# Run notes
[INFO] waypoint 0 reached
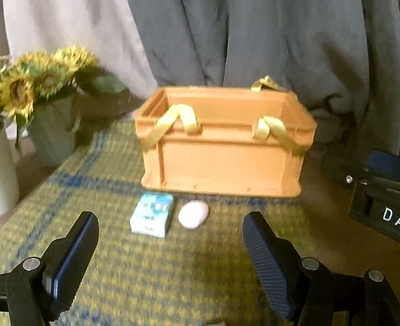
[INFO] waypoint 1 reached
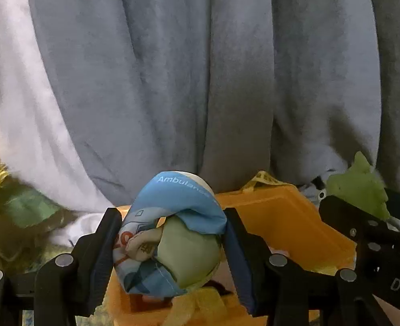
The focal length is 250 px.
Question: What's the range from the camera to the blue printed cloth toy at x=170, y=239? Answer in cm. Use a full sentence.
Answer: The photo places the blue printed cloth toy at x=170, y=239 at a depth of 10.0 cm.

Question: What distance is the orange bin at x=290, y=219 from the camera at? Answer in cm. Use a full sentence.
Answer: The depth at the orange bin at x=290, y=219 is 37.3 cm.

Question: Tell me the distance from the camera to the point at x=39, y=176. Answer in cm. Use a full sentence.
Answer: By my estimate, the point at x=39, y=176 is 33.0 cm from the camera.

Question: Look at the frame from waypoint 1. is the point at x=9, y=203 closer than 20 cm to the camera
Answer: No

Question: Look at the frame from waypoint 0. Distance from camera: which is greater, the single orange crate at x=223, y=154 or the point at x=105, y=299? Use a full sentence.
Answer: Of the single orange crate at x=223, y=154 and the point at x=105, y=299, the camera is farther from the single orange crate at x=223, y=154.

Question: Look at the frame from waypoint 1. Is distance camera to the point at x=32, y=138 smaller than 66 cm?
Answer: Yes

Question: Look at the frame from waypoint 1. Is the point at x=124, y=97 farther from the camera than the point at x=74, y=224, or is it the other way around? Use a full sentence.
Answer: Of the point at x=124, y=97 and the point at x=74, y=224, the more remote from the camera is the point at x=74, y=224.

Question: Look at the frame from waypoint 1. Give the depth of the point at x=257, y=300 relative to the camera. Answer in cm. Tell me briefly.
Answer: The depth at the point at x=257, y=300 is 6.8 cm.

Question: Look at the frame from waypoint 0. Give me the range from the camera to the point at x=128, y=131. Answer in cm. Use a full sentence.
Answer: The point at x=128, y=131 appears at a camera distance of 59.7 cm.

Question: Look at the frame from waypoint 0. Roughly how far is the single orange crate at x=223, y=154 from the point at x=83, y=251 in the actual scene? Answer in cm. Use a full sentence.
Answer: The distance of the single orange crate at x=223, y=154 from the point at x=83, y=251 is about 32.5 cm.

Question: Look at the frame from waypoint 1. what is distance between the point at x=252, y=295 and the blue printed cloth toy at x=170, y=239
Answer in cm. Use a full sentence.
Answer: The direct distance between the point at x=252, y=295 and the blue printed cloth toy at x=170, y=239 works out to 4.3 cm.

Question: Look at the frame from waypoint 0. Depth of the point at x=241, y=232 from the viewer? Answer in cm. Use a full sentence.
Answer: The camera is separated from the point at x=241, y=232 by 36.1 cm.

